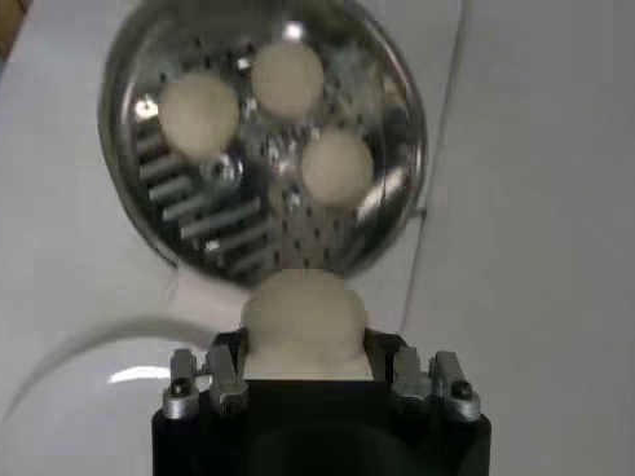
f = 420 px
Q: Can you tell how far pixel x=27, y=453 is from the camera? Answer in a sentence.
A: Pixel x=27, y=453 lies at roughly 43.4 centimeters from the camera.
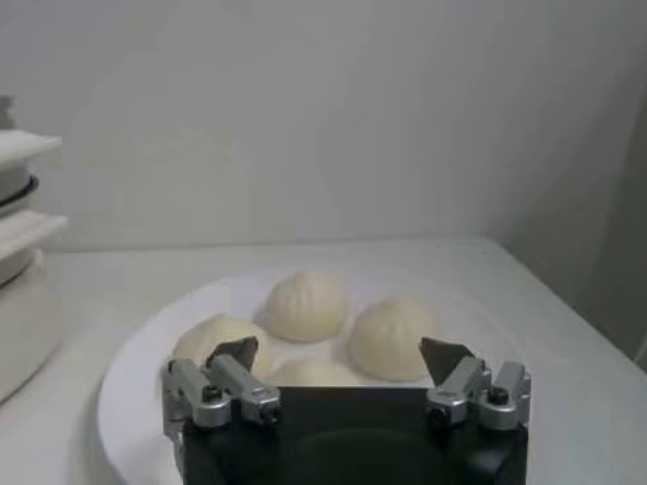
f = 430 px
Q: Can you tell how far pixel x=216, y=222 is from the camera? Answer in a sentence.
A: Pixel x=216, y=222 lies at roughly 61.0 centimeters from the camera.
